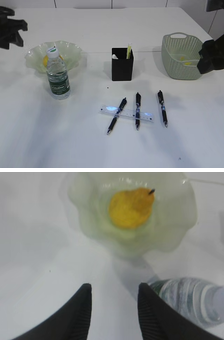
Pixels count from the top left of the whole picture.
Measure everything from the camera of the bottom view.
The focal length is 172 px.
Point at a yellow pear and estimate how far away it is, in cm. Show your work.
Pixel: (131, 207)
Endpoints: (131, 190), (131, 228)
Apparent span = 228 - 190 = 38 px
Physical span: about 6.2 cm
Distance from the camera = focal length * physical span / apparent span = 172 * 6.2 / 38 = 28.1 cm
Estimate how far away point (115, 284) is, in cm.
29.7
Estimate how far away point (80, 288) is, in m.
0.11
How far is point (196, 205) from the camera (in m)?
0.38
